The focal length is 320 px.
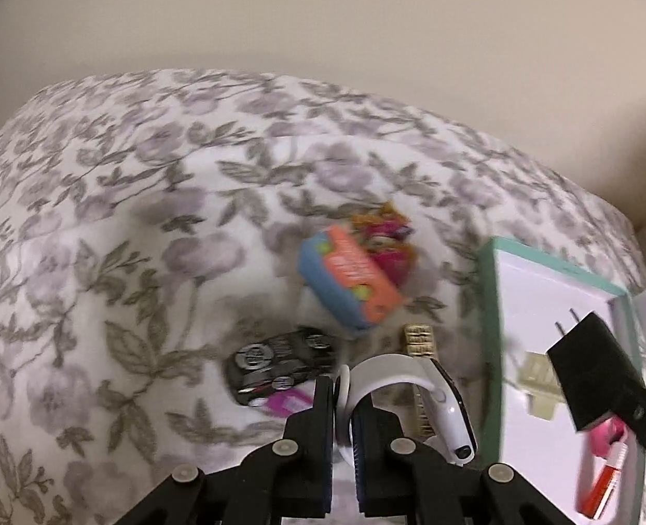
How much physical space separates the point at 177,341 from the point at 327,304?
0.109 m

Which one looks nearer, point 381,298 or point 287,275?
point 381,298

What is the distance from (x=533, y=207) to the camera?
1.098 feet

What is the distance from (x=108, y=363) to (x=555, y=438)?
365 mm

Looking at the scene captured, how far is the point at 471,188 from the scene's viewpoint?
1.066 feet

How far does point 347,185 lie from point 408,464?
0.857ft

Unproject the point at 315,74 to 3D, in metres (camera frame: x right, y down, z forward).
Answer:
(-0.014, -0.282, 0.418)

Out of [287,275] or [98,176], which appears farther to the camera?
[98,176]

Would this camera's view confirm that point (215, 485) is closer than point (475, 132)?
Yes

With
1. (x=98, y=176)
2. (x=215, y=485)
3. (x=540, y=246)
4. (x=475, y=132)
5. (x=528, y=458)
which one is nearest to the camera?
(x=215, y=485)

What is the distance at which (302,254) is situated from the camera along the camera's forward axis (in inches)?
7.90

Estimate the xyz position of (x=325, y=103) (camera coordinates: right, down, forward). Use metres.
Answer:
(0.001, -0.207, 0.378)

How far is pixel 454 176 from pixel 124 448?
0.398 m

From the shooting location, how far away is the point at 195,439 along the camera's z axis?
0.556ft

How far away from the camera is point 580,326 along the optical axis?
0.123 meters

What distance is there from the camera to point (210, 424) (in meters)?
0.177

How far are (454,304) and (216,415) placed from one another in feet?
0.659

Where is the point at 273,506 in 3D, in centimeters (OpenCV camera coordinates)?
(-1.2, 5.4, 5.6)

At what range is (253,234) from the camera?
0.256 metres

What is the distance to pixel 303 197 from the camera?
28.1 cm

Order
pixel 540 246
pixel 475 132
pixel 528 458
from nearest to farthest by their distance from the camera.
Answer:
1. pixel 528 458
2. pixel 540 246
3. pixel 475 132

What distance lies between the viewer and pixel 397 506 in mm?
59
